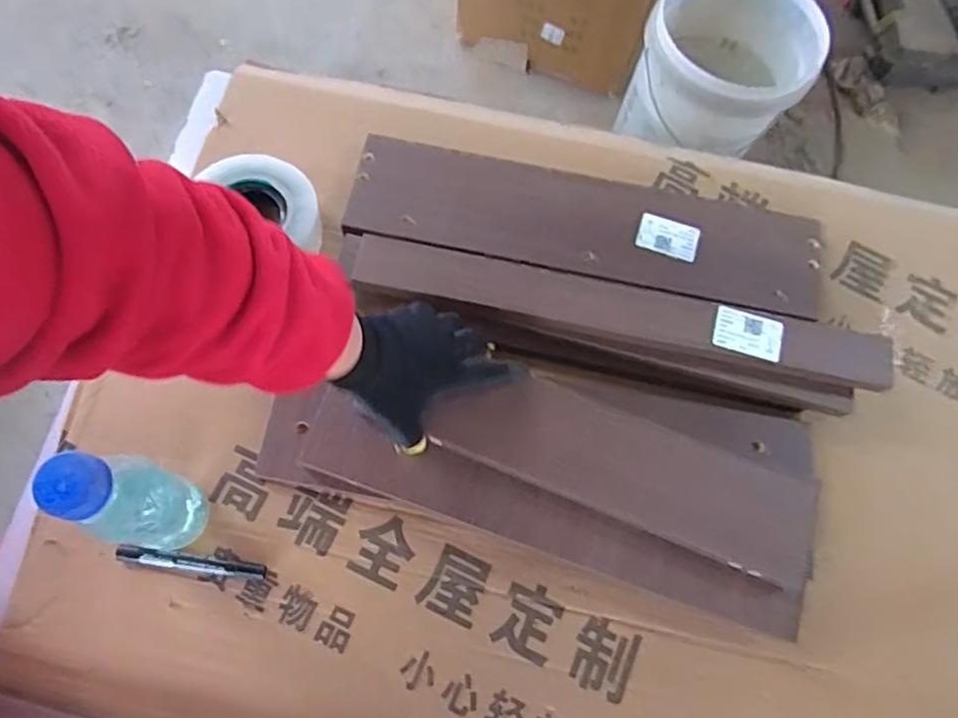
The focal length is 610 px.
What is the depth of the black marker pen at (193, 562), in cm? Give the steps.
Edges: (115, 557), (271, 575)
Actual size parallel to the image plane ≈ 13.4 cm
Size in pixels = √((271 - 115)² + (575 - 557)²) = 157 px
Depth = focal length × actual size / size in pixels = 610 × 13.4 / 157 = 52.1 cm
